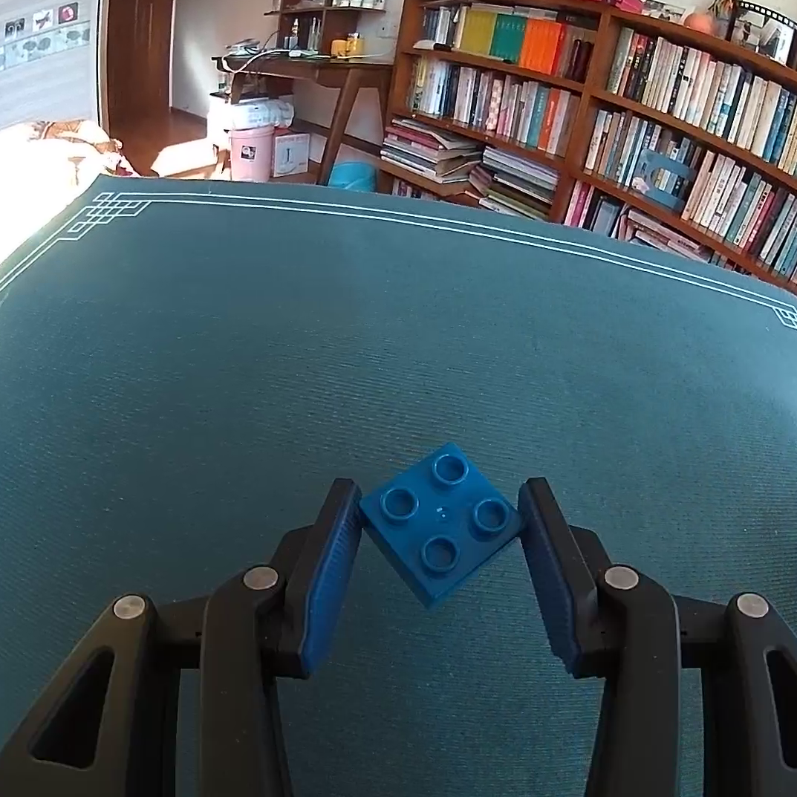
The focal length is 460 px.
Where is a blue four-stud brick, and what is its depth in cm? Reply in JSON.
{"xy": [440, 532], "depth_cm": 10.8}
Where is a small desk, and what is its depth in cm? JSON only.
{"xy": [325, 71], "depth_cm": 134.7}
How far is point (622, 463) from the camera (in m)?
0.195
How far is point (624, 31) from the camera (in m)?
0.921
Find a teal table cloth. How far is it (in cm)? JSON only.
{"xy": [295, 324], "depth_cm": 23.0}
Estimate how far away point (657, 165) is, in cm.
105.1
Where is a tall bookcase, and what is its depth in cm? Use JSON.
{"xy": [667, 101], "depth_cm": 94.9}
